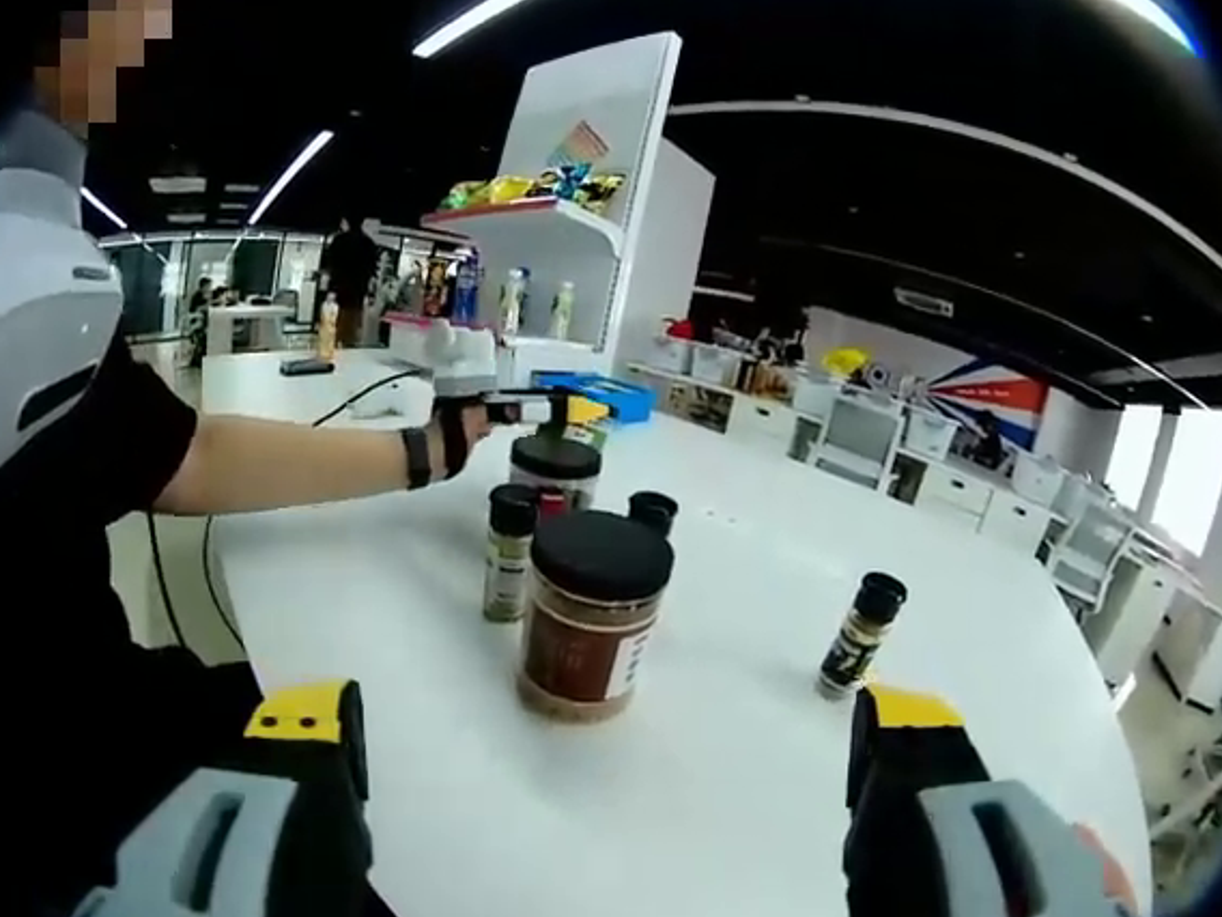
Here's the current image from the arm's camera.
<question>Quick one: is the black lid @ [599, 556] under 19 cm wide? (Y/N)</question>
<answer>Y</answer>
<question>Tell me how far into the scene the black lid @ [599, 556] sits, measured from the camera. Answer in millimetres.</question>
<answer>Around 248 mm.</answer>
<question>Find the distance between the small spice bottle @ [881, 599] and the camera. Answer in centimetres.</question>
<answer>Maybe 28.8 cm.</answer>
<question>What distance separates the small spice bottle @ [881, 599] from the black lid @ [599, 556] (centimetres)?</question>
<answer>Best guess: 21.8 cm.</answer>
